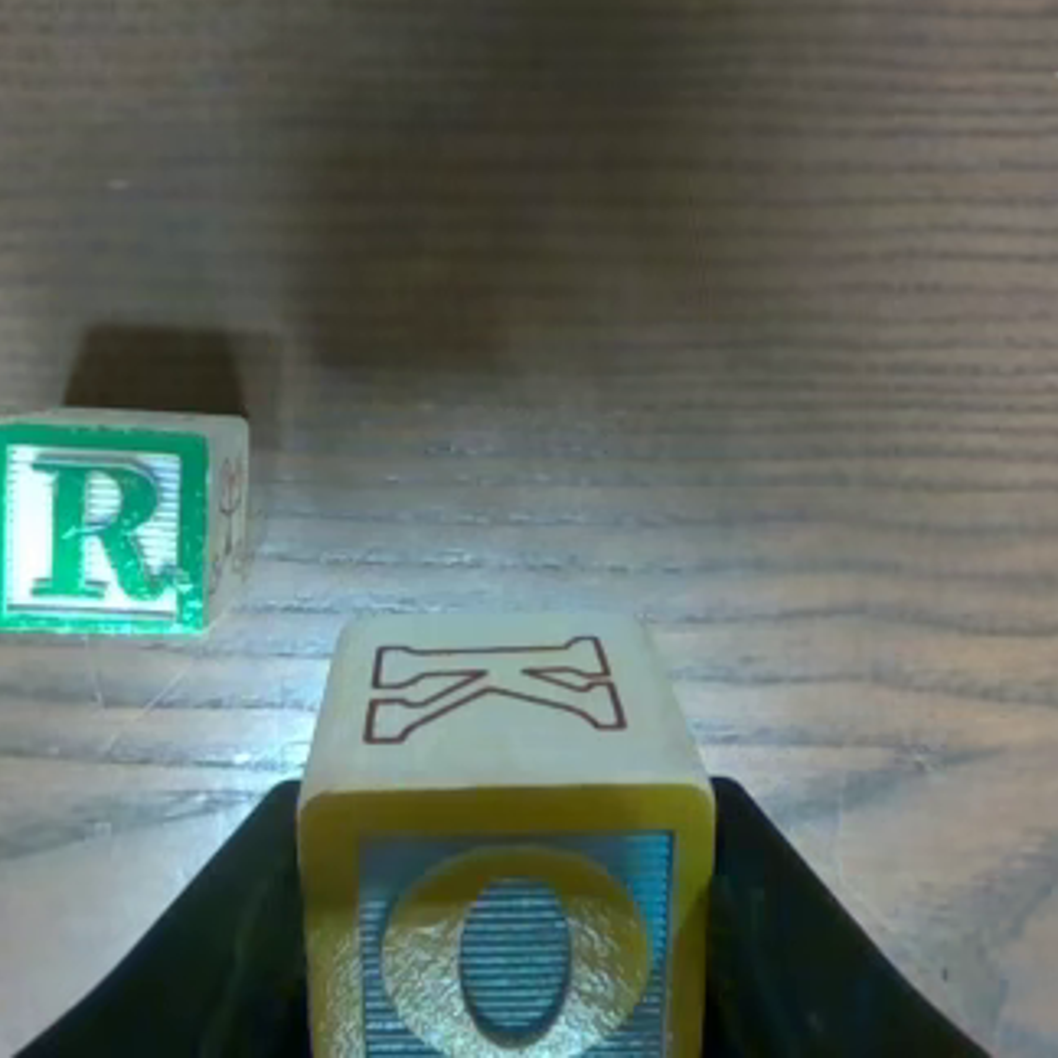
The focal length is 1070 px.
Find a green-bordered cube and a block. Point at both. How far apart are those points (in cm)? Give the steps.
Green-bordered cube: pixel (109, 488), depth ≈ 13.8 cm
Block: pixel (511, 801), depth ≈ 7.4 cm
Gap in the image plane ≈ 5.5 cm
Depth gap = 13.8 − 7.4 = 6.4 cm
Distance = √(gap in the image plane² + depth gap²) = √(5.5² + 6.4²) = 8.4 cm
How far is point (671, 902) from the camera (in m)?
0.076
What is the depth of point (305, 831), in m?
0.074
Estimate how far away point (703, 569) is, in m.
0.174
